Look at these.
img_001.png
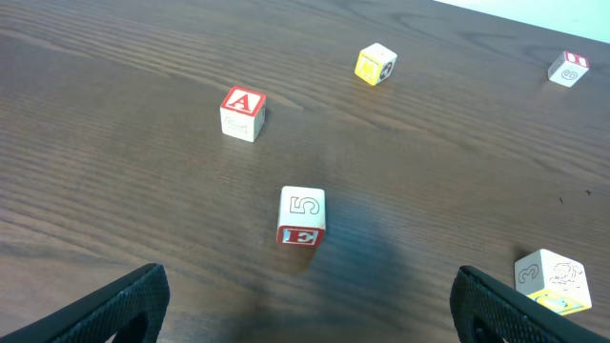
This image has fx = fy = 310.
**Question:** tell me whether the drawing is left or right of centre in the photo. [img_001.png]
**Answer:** Right

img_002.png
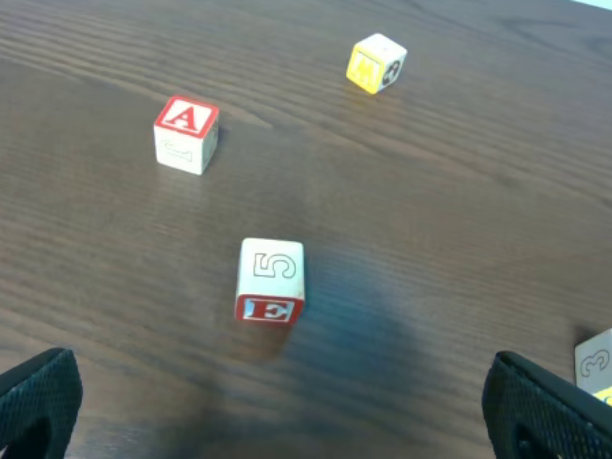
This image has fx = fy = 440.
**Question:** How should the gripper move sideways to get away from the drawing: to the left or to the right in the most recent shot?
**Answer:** Left

